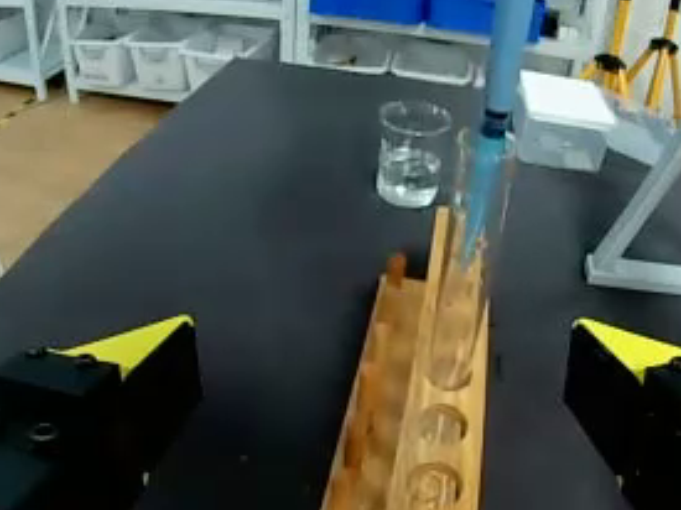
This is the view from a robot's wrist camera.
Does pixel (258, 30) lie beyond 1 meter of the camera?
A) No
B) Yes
B) Yes

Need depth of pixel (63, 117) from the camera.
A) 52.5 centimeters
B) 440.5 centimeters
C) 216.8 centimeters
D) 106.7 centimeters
C) 216.8 centimeters

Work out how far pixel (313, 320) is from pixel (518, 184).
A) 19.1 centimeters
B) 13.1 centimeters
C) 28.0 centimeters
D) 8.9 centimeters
C) 28.0 centimeters

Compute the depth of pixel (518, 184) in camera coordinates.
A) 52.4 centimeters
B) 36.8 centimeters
A) 52.4 centimeters

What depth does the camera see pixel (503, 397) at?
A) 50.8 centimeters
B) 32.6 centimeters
B) 32.6 centimeters

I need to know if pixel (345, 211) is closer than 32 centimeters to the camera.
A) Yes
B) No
B) No

